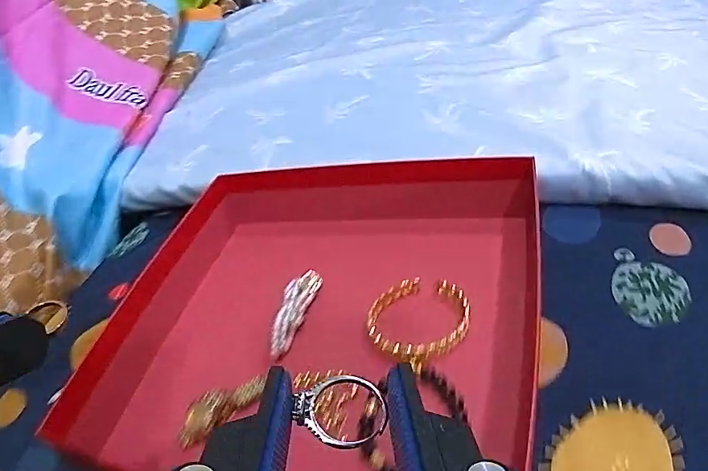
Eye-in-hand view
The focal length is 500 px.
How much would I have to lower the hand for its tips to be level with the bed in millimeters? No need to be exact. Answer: 109
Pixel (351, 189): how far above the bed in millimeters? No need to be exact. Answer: 32
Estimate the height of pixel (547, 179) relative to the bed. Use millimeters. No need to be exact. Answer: 26
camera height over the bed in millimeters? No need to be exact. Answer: 217
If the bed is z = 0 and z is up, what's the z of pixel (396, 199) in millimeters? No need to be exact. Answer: 23
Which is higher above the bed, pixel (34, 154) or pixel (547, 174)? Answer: pixel (34, 154)
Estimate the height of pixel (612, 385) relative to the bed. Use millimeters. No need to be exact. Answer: 0
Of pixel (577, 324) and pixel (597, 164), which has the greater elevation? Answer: pixel (597, 164)
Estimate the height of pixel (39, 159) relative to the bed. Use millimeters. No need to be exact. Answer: 93
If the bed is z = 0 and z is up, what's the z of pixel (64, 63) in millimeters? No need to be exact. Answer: 159
